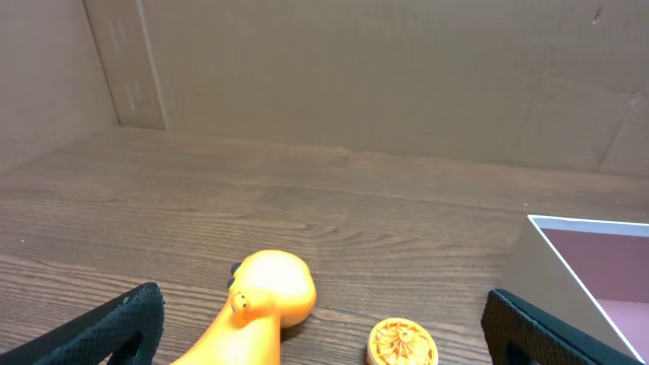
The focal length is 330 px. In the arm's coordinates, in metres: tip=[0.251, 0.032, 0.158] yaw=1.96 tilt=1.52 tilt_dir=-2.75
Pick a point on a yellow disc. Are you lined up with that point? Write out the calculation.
Yellow disc: pixel (400, 341)
Where the gripper would land, going straight down: below the image
Offset right in the image: about 0.064 m
Offset up in the image: about 0.091 m
Image right, in the arm's axes = (cos(yaw), sin(yaw)) = (cos(1.96), sin(1.96)) = (-0.379, 0.925)
Image up, in the arm's axes = (-sin(yaw), cos(yaw)) = (-0.925, -0.379)
Move = offset right * image right + offset up * image up = 0.064 * (-0.379, 0.925) + 0.091 * (-0.925, -0.379) = (-0.108, 0.025) m
Goal = tip + move = (0.251, 0.032) + (-0.108, 0.025) = (0.143, 0.057) m
Distance to move = sqrt((-0.108)^2 + 0.025^2) = 0.111 m
Lined up (within 0.02 m)? 0.111 >= 0.02, so no
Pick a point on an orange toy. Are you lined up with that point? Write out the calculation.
Orange toy: pixel (271, 298)
Where the gripper would land, going straight down: below the image
Offset right in the image: about -0.032 m
Offset up in the image: about 0.095 m
Image right, in the arm's axes = (cos(yaw), sin(yaw)) = (cos(1.96), sin(1.96)) = (-0.379, 0.925)
Image up, in the arm's axes = (-sin(yaw), cos(yaw)) = (-0.925, -0.379)
Move = offset right * image right + offset up * image up = -0.032 * (-0.379, 0.925) + 0.095 * (-0.925, -0.379) = (-0.076, -0.066) m
Goal = tip + move = (0.251, 0.032) + (-0.076, -0.066) = (0.175, -0.034) m
Distance to move = sqrt((-0.076)^2 + (-0.066)^2) = 0.101 m
Lined up (within 0.02 m)? 0.101 >= 0.02, so no
